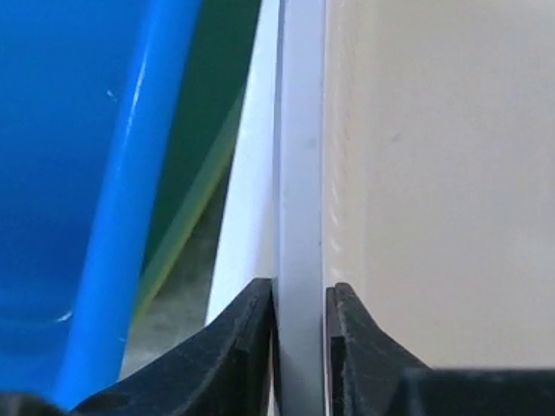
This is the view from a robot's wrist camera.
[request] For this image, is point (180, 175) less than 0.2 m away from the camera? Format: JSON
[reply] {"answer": false}
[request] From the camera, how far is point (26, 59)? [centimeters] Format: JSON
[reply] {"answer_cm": 33.4}
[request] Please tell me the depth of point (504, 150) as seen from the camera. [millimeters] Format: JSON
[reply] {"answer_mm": 305}
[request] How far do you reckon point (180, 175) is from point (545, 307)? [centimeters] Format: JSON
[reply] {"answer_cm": 19.6}
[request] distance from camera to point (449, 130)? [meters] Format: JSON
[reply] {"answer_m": 0.309}
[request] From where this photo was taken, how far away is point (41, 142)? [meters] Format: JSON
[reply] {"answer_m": 0.329}
